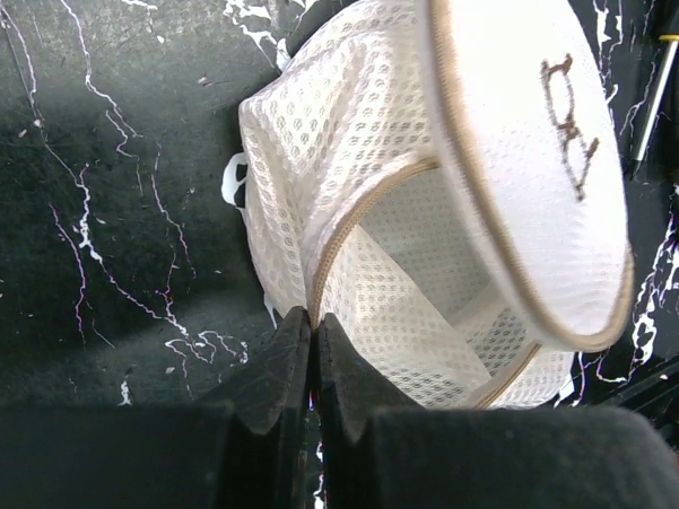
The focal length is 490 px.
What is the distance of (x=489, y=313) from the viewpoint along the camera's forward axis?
192mm

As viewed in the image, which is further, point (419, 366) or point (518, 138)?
point (419, 366)

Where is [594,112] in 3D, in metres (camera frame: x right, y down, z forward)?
(0.101, -0.056, 0.196)

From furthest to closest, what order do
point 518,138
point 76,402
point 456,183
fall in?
1. point 76,402
2. point 518,138
3. point 456,183

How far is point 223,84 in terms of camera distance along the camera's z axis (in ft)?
0.565

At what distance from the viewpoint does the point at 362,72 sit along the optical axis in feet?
0.488

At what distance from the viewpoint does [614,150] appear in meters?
0.207

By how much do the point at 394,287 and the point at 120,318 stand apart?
0.103 meters

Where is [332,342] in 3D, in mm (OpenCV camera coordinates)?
(-2, 21, 113)

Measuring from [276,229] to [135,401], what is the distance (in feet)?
0.300

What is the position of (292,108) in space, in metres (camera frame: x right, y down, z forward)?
(-0.015, -0.046, 0.153)

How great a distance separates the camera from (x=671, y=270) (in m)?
0.338

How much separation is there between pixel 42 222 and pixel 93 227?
1.6cm

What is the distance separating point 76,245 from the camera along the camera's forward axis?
0.164 m

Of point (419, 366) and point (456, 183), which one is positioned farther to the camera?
point (419, 366)

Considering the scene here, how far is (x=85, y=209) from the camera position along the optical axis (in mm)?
162

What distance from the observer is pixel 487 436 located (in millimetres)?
33

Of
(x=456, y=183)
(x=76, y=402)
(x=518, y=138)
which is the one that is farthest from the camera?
(x=76, y=402)

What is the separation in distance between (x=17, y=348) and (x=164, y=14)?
12.5 centimetres

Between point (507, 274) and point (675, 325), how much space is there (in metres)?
0.296

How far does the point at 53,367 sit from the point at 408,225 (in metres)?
0.145

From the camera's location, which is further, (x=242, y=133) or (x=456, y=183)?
(x=242, y=133)

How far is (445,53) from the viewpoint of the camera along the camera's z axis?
0.135 meters
